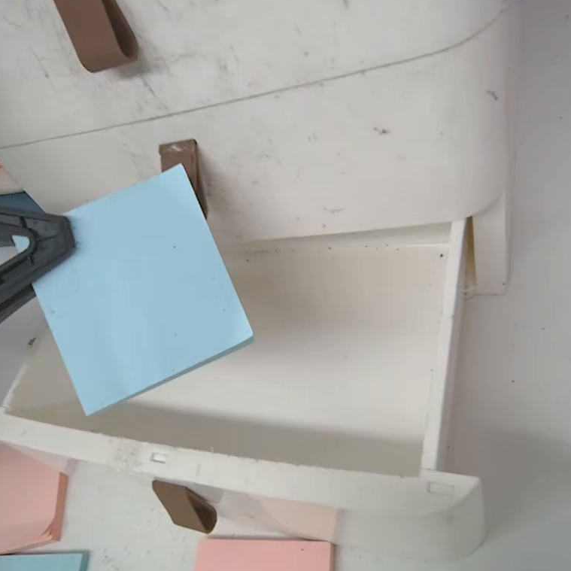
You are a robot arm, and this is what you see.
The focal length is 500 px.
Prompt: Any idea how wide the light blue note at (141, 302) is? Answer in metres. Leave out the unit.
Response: 0.080

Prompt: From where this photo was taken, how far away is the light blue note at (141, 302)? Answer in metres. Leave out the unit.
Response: 0.214

